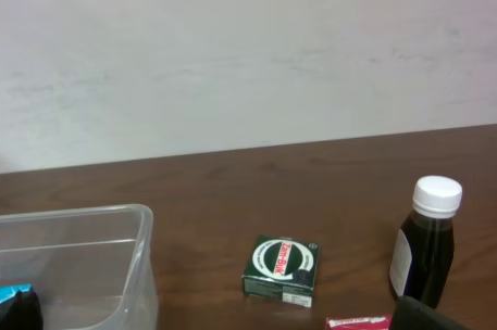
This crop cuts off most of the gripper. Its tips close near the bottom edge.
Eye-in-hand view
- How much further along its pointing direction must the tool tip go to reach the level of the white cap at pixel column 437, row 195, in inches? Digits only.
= 6.1
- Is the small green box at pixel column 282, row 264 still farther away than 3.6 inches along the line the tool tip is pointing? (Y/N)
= Y
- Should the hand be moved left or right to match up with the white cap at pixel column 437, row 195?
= right
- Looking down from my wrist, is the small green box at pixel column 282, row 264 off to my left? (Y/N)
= N
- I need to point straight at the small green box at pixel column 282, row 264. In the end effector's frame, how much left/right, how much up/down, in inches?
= 2.3 right, 4.8 down
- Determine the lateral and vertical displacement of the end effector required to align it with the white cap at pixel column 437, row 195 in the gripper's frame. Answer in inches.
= 6.1 right, 1.3 down
